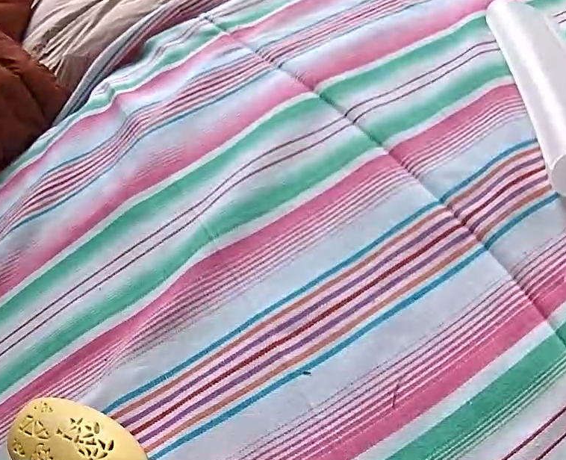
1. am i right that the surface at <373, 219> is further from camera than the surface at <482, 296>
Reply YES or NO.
YES.
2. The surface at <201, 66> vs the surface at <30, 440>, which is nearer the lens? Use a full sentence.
Of the two, the surface at <201, 66> and the surface at <30, 440>, the one nearest the camera is the surface at <30, 440>.
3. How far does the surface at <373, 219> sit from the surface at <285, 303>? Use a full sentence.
The surface at <285, 303> and the surface at <373, 219> sit about 0.054 meters from each other.
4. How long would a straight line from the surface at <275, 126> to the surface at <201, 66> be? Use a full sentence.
distance from the surface at <275, 126> to the surface at <201, 66> is roughly 0.095 meters
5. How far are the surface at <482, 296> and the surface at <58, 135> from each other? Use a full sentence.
Measured point to point, the surface at <482, 296> and the surface at <58, 135> are 0.290 meters apart.
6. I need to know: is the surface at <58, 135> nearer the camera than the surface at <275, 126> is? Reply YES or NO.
NO.
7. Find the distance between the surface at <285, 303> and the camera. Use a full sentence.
The camera is separated from the surface at <285, 303> by 0.185 meters.
